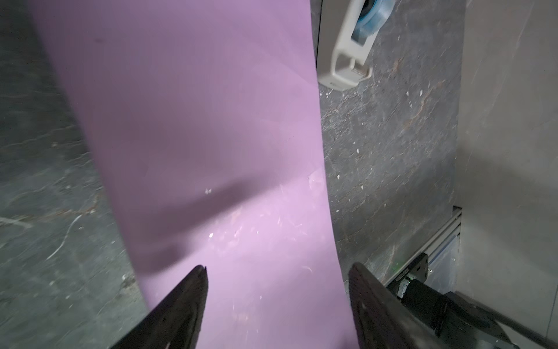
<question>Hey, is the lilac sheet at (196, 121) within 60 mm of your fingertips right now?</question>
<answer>no</answer>
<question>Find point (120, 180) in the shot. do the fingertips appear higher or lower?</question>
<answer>lower</answer>
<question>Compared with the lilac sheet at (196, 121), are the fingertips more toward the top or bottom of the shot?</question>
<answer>bottom</answer>
